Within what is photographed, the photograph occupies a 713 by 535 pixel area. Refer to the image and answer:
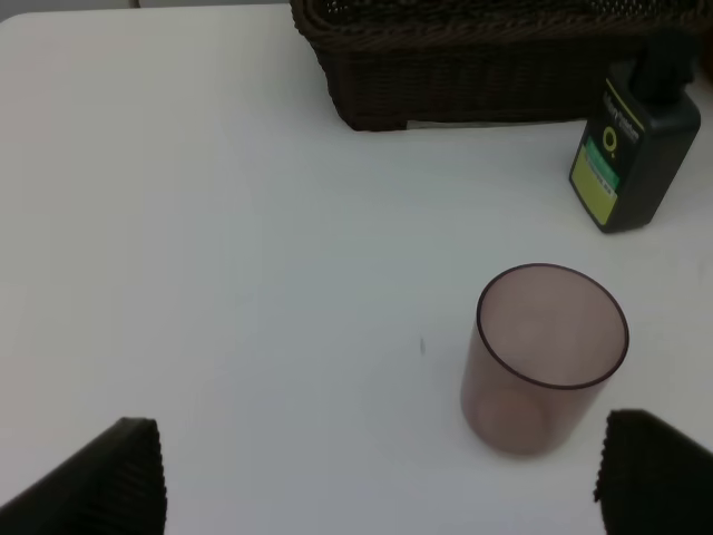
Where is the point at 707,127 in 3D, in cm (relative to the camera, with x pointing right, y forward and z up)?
(28.1, 54.5, 10.8)

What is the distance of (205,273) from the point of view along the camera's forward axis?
0.446 meters

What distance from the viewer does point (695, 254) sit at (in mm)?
461

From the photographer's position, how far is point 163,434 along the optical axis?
0.373 metres

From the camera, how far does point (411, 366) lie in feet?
1.321

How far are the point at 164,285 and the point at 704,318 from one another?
342 mm

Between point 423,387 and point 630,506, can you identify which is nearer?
point 630,506

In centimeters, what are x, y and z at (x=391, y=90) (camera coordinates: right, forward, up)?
(2.7, 50.2, 12.7)

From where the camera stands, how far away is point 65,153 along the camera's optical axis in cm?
51.9

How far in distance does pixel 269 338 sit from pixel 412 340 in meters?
0.088

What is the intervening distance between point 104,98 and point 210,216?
0.169 meters

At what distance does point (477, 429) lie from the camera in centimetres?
36.8

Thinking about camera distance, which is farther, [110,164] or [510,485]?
[110,164]

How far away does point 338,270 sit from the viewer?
0.449m

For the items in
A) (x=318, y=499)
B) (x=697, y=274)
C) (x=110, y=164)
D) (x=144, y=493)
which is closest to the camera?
(x=144, y=493)

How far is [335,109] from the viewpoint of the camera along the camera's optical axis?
0.557m

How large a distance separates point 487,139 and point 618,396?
0.230m

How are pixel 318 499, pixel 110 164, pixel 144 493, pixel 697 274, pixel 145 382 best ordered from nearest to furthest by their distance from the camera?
1. pixel 144 493
2. pixel 318 499
3. pixel 145 382
4. pixel 697 274
5. pixel 110 164

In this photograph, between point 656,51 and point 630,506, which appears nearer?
point 630,506

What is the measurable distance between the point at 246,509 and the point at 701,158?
0.419m

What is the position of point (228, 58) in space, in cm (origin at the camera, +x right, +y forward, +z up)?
(-11.1, 60.2, 18.1)

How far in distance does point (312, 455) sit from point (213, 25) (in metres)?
0.436

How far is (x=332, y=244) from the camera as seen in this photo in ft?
1.520
